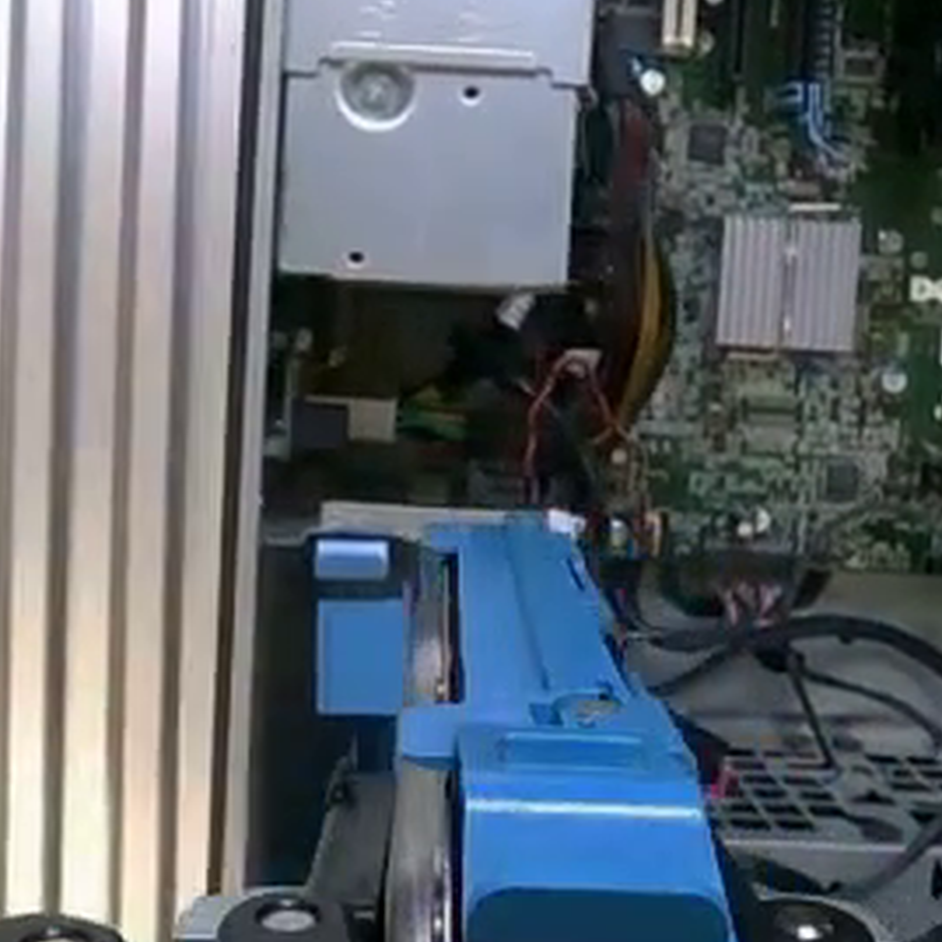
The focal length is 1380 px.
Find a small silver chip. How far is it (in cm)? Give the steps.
Location: (789, 267)
Edge pixels: (723, 283), (859, 283)
Span in pixels = 859 − 723 = 136 px
Actual span ≈ 4.4 cm
Depth = focal length × actual span ÷ span in pixels = 1380 × 4.4 ÷ 136 = 44.6 cm
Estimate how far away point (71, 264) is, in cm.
47.0
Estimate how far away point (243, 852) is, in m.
0.30
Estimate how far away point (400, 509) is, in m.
0.31
